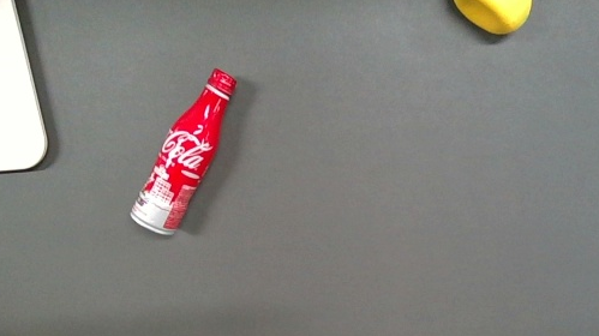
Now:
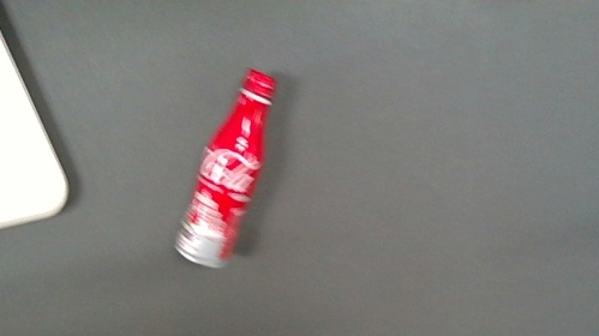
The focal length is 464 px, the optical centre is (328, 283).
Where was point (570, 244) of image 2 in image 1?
[488, 266]
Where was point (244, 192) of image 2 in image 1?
[194, 170]
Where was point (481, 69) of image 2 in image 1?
[416, 98]
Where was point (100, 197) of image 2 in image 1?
[74, 161]
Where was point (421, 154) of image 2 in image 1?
[358, 164]
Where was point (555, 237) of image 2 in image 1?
[474, 258]
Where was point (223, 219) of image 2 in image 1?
[172, 189]
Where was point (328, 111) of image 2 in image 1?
[281, 115]
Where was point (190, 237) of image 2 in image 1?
[142, 203]
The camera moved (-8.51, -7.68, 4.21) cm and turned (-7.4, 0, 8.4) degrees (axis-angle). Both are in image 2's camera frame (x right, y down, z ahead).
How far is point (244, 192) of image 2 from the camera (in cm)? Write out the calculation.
In image 1: (194, 170)
Lens distortion: small
Corrected for the turn = (194, 170) rotated by (7.4, 0, -8.4) degrees = (169, 126)
Shift in x = 169 - 244 = -75 px
Pixels from centre = 169 - 328 = -159 px
Depth = (focal length * move right - pixels from centre * move ahead) / shift = (464 * (-8.51) - (-159) * 4.21) / (-75) = (-3948.64 - (-669.39)) / (-75) = -3279.25 / (-75) = 43.7 cm
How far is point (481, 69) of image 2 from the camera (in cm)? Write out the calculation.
In image 1: (416, 98)
Lens distortion: small
Corrected for the turn = (416, 98) rotated by (7.4, 0, -8.4) degrees = (387, 13)
Shift in x = 387 - 481 = -94 px
Pixels from centre = 387 - 328 = 59 px
Depth = (focal length * move right - pixels from centre * move ahead) / shift = (464 * (-8.51) - 59 * 4.21) / (-94) = (-3948.64 - 248.39) / (-94) = -4197.03 / (-94) = 44.6 cm
